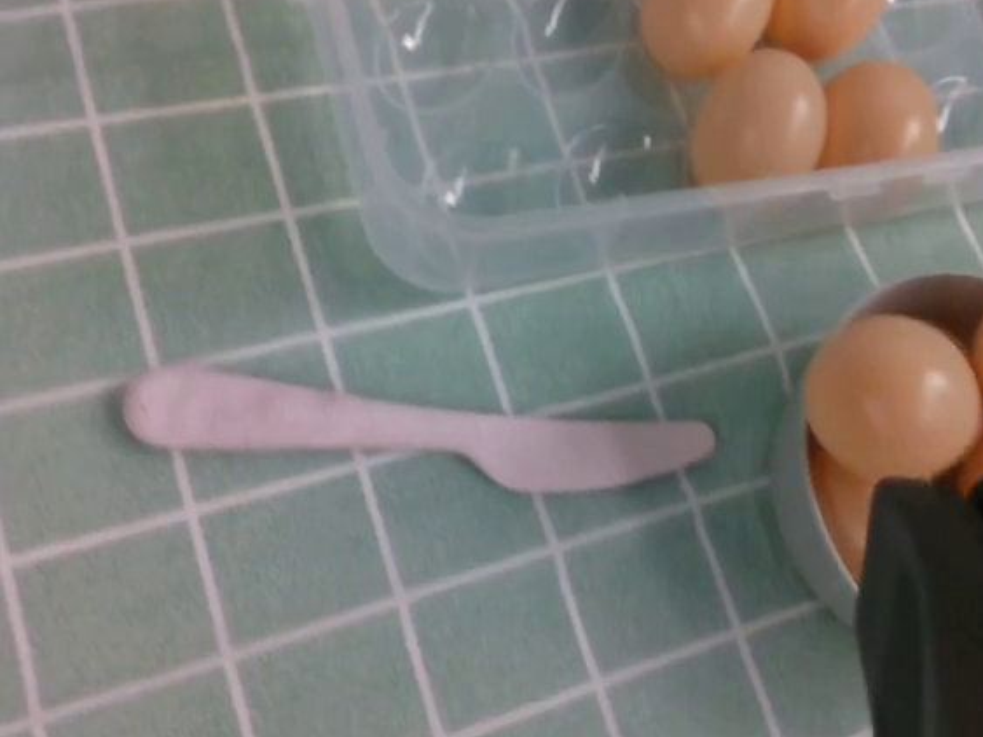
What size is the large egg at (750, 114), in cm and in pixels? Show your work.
Physical size: about 4.1 cm
Edge pixels: (695, 122), (825, 105)
Apparent size = sqrt((825 - 695)^2 + (122 - 105)^2) = 131 px
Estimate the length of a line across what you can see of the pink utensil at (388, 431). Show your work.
Physical size: about 15.9 cm
Edge pixels: (124, 403), (689, 464)
Apparent size = sqrt((689 - 124)^2 + (464 - 403)^2) = 568 px
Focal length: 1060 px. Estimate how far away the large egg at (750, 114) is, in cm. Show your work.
Distance = focal length * physical size / apparent size = 1060 * 4.1 / 131 = 33.2 cm
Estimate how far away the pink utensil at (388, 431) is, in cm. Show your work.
Distance = focal length * physical size / apparent size = 1060 * 15.9 / 568 = 29.7 cm
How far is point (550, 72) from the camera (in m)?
0.353
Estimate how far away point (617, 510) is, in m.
0.310
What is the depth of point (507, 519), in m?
0.302
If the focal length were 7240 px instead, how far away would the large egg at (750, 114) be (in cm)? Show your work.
Distance = focal length * physical size / apparent size = 7240 * 4.1 / 131 = 226.6 cm
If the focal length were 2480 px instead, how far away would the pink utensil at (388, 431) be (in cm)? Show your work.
Distance = focal length * physical size / apparent size = 2480 * 15.9 / 568 = 69.4 cm
